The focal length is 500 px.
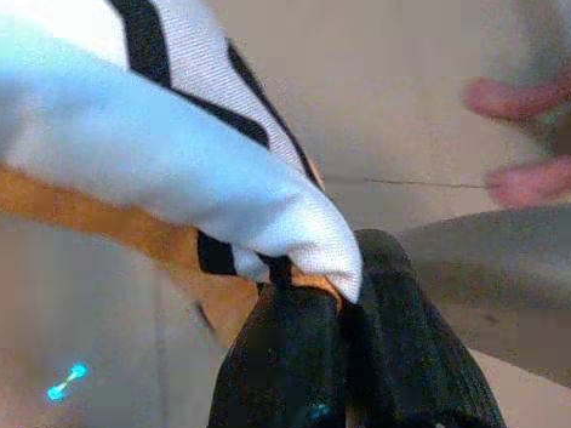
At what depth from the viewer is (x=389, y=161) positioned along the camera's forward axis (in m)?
0.873

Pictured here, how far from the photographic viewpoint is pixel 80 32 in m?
0.070

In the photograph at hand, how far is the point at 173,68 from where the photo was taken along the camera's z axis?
75 millimetres

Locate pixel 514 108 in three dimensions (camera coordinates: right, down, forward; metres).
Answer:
(0.500, -0.230, 1.069)

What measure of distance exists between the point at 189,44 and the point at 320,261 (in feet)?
0.133

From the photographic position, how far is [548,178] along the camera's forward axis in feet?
3.305

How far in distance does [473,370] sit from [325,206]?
0.030 metres

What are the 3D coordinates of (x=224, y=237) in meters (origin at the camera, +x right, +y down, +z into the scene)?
(-0.009, 0.003, 0.074)

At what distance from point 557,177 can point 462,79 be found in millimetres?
284

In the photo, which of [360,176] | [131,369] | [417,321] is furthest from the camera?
[360,176]

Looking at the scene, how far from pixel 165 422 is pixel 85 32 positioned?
0.600 meters

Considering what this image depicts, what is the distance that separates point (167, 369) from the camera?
605 millimetres

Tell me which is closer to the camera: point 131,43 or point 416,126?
point 131,43

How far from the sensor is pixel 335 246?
0.071 metres

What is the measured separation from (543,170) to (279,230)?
1.092 metres

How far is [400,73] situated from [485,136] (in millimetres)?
247

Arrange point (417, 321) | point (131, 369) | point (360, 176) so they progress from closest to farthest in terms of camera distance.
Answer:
point (417, 321) < point (131, 369) < point (360, 176)

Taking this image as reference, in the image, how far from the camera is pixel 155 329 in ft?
1.989

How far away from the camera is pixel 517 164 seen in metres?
1.079

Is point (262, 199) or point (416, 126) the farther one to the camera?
point (416, 126)

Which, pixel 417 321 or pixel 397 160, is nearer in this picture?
pixel 417 321

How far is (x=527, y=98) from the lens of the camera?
1.070m

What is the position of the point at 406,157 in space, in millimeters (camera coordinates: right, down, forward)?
(221, -103, 899)
